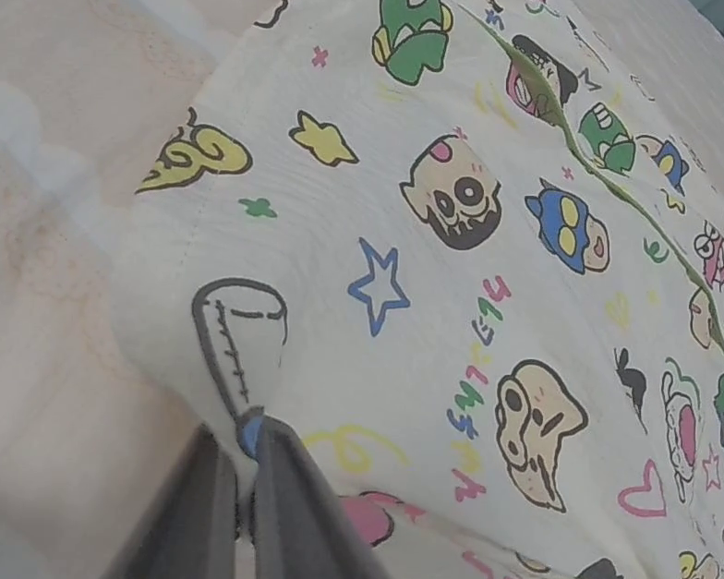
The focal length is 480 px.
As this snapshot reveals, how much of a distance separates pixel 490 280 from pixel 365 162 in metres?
0.06

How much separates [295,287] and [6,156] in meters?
0.09

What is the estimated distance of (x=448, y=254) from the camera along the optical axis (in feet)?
0.52

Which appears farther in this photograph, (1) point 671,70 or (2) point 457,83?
(1) point 671,70

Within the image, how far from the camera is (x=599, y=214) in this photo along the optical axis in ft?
0.75

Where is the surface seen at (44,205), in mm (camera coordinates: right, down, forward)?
(-81, -19, 104)

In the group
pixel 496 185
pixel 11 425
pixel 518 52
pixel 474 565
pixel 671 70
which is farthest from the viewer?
pixel 671 70

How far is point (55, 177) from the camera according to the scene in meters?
0.11

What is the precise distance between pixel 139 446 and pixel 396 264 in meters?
0.08

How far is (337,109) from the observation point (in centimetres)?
14.4

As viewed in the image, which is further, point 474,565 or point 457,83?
point 457,83

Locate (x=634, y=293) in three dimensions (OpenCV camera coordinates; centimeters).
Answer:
(13.2, 0.6, 22.7)

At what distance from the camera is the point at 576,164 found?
23.1 cm

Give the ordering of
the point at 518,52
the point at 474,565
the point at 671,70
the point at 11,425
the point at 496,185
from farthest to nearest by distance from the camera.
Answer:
the point at 671,70
the point at 518,52
the point at 496,185
the point at 474,565
the point at 11,425

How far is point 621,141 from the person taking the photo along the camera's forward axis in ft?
0.87

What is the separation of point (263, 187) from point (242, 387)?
1.98 inches

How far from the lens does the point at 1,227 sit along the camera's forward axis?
0.10 m

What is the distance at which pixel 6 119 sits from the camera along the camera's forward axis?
4.03 inches

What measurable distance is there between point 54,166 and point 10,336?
0.05 m

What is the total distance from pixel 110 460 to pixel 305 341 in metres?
0.05

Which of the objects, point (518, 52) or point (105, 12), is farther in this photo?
point (518, 52)

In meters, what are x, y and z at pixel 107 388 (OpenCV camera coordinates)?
(-0.058, 0.025, 0.103)

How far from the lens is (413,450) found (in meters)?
0.12
